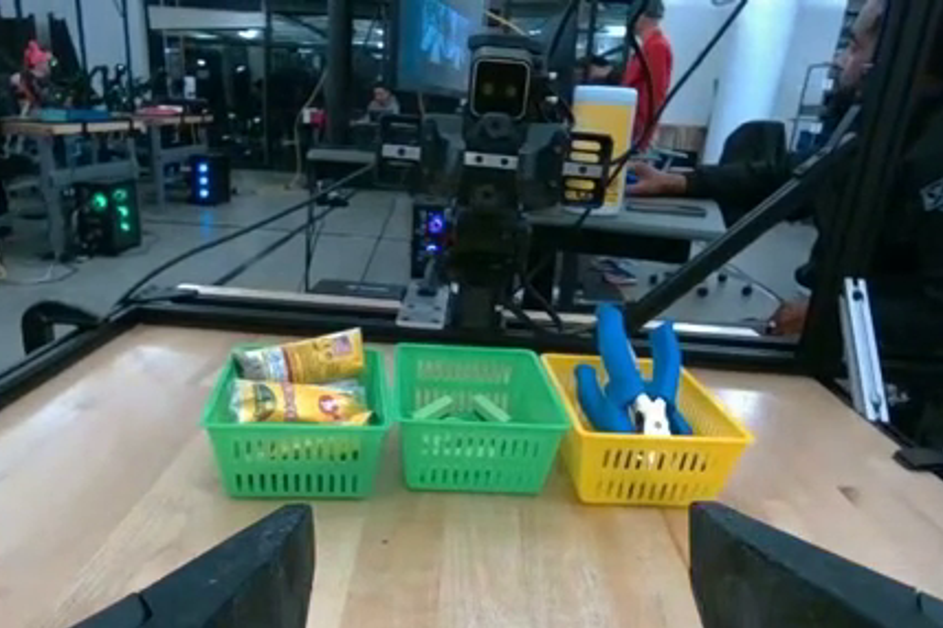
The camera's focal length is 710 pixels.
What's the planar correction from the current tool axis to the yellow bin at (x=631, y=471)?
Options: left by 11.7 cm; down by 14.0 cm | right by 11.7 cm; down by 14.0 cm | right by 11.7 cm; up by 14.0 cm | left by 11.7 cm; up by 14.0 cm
right by 11.7 cm; down by 14.0 cm
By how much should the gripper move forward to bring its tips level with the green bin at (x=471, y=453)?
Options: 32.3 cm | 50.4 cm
32.3 cm
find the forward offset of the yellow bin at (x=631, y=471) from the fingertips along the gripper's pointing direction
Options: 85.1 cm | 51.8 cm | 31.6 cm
31.6 cm
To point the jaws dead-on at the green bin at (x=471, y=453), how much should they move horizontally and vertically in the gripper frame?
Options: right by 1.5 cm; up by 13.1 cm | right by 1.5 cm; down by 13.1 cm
right by 1.5 cm; down by 13.1 cm
